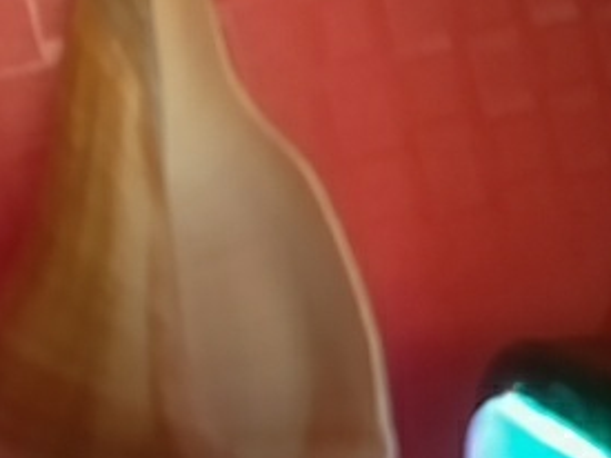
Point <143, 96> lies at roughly 5.1 cm from the camera.
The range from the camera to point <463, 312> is 7.9 cm.
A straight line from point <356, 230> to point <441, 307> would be 1.3 cm long.
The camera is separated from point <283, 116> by 7.1 cm.
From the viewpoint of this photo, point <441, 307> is 7.9 cm away.
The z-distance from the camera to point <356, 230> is 7.5 cm.
